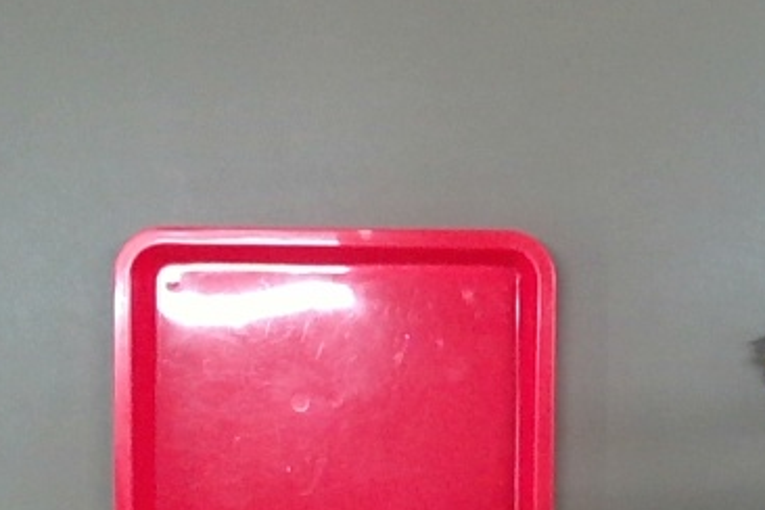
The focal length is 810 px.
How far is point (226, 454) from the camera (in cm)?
64.3
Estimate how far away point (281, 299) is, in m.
0.639
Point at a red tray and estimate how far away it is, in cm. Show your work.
Pixel: (333, 396)
Edges: (115, 401), (551, 404)
Size in the image = √((551 − 115)² + (404 − 401)²) = 436 px
True size ≈ 33.3 cm
Depth = focal length × true size / size in the image = 810 × 33.3 / 436 = 61.9 cm
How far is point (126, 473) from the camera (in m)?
0.619
